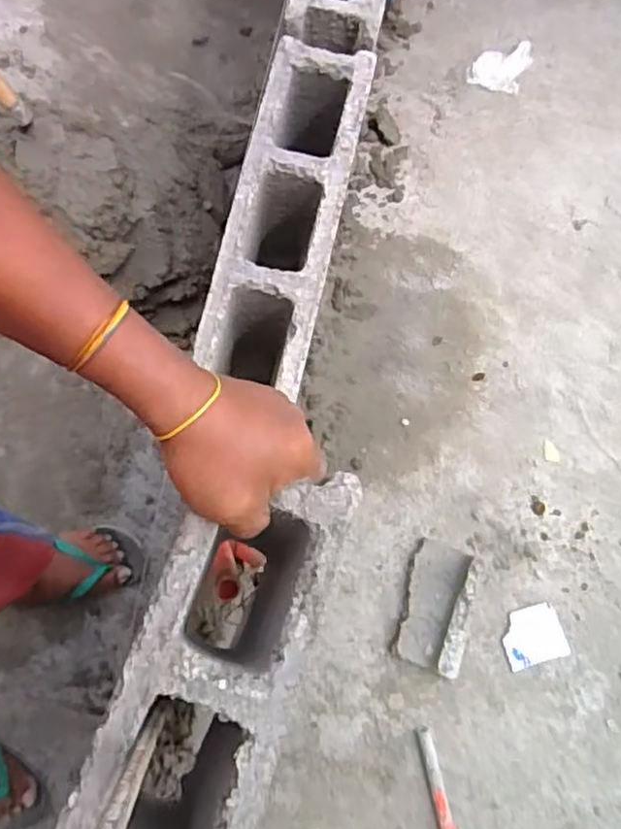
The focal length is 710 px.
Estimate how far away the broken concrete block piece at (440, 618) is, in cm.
116.7
